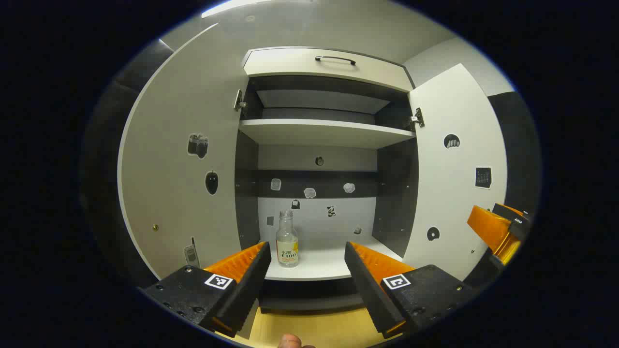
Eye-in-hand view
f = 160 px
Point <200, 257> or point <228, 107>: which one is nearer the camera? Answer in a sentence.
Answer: The nearer to the camera, of point <200, 257> and point <228, 107>, is point <200, 257>.
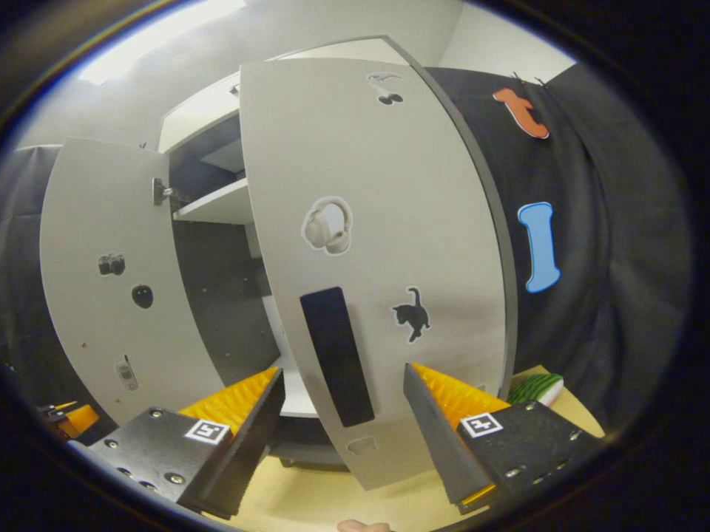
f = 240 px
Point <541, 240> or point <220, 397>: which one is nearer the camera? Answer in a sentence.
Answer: The nearer to the camera, of point <541, 240> and point <220, 397>, is point <220, 397>.
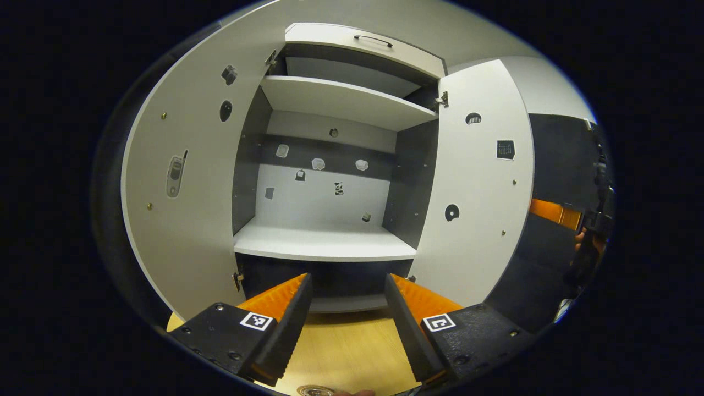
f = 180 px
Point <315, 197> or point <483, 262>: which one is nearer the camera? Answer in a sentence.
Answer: The nearer to the camera, of point <315, 197> and point <483, 262>, is point <483, 262>.
